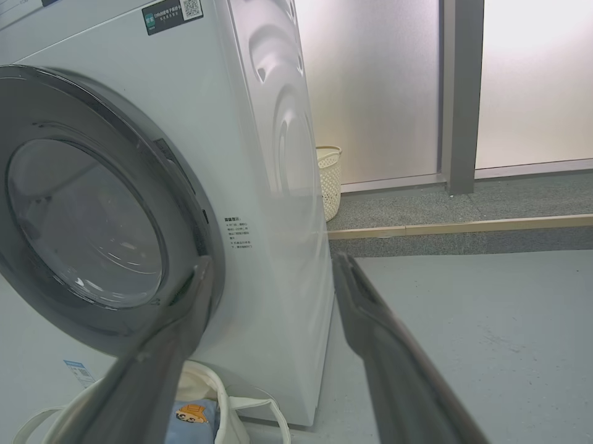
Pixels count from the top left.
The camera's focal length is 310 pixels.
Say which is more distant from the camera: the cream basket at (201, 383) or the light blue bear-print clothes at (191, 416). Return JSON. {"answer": "cream basket"}
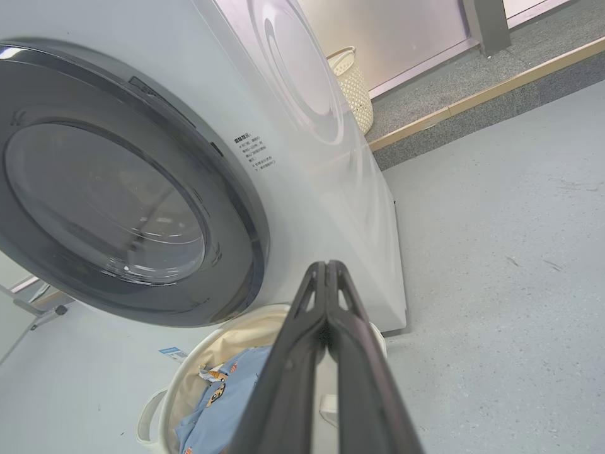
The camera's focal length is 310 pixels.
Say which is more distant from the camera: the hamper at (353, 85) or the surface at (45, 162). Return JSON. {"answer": "hamper at (353, 85)"}
